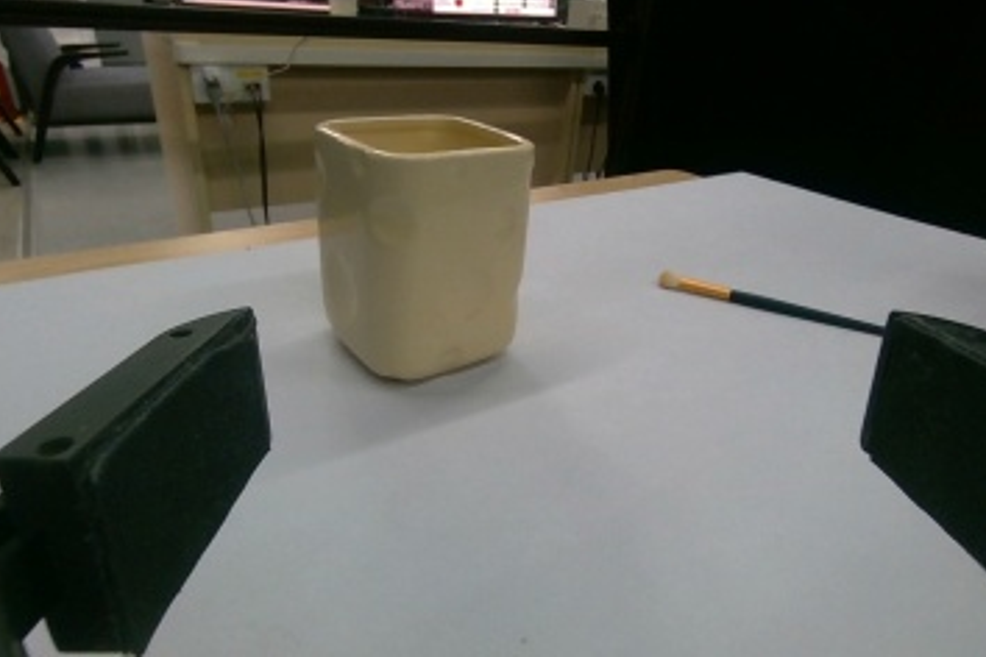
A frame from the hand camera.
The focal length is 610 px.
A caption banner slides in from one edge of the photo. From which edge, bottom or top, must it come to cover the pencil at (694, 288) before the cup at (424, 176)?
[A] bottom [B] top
A
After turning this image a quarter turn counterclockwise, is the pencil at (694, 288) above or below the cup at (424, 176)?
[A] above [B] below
A
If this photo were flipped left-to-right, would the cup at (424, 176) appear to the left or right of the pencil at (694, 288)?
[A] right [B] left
A
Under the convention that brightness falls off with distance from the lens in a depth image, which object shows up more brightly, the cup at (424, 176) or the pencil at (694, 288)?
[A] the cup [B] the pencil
A
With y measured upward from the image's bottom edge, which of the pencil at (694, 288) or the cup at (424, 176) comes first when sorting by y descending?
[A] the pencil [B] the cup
B
